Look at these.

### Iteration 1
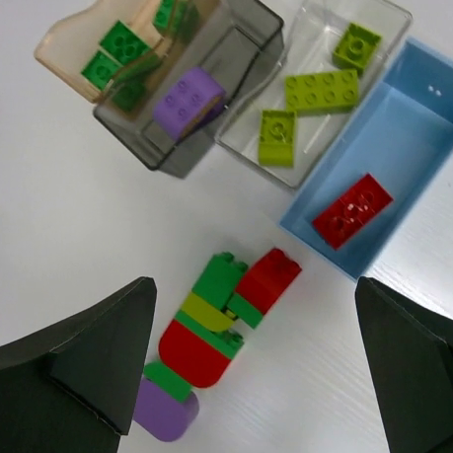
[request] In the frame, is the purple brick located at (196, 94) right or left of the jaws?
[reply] left

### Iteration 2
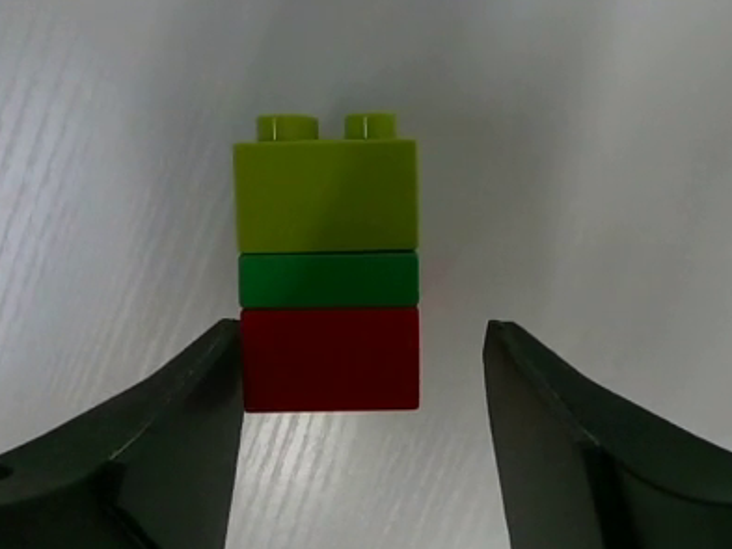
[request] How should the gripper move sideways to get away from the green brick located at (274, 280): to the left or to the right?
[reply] right
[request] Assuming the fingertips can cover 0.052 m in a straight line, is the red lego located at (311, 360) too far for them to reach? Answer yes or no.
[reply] no
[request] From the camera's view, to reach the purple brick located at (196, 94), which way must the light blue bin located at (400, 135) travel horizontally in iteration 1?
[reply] left
